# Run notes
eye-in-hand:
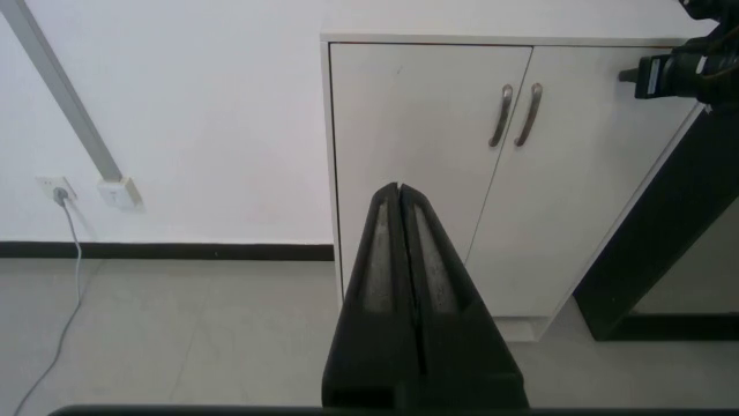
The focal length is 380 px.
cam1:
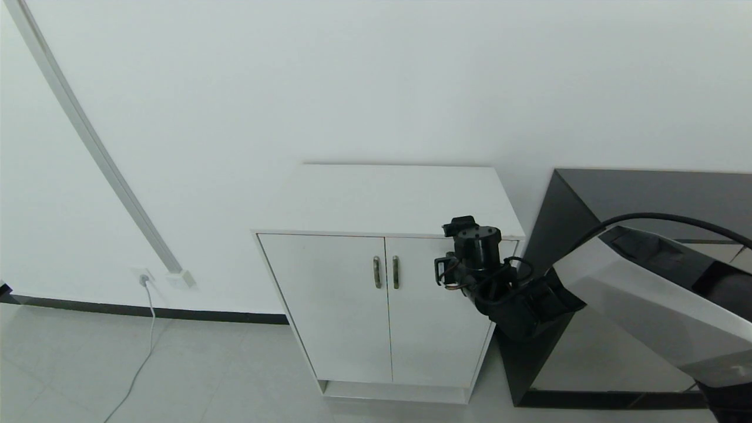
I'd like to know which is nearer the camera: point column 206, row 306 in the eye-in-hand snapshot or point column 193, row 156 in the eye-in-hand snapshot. point column 193, row 156 in the eye-in-hand snapshot
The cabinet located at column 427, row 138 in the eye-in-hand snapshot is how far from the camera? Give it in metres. 0.597
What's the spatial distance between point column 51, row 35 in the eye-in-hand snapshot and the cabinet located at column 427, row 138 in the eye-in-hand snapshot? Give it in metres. 0.813
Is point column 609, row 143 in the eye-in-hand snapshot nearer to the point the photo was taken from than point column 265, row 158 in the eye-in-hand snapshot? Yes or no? yes
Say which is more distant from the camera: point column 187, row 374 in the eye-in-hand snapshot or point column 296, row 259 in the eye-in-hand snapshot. point column 296, row 259 in the eye-in-hand snapshot
